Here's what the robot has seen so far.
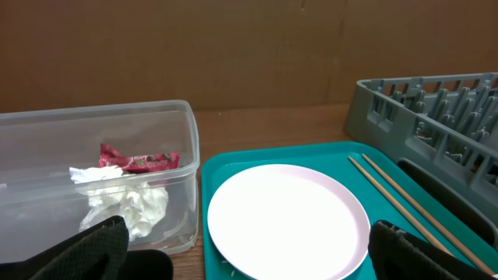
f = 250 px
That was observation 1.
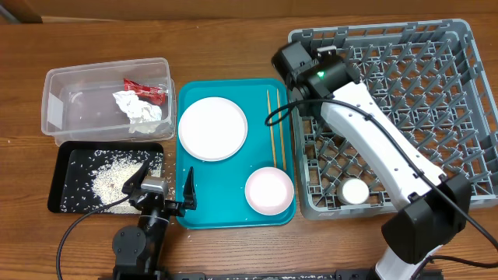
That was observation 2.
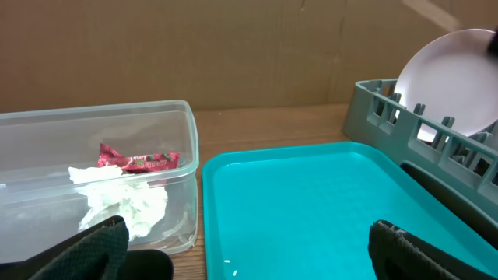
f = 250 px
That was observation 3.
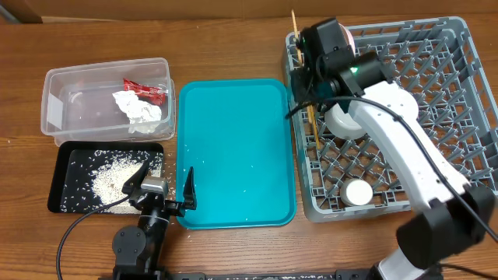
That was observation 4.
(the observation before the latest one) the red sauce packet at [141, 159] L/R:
left
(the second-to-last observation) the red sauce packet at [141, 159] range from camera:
349 mm
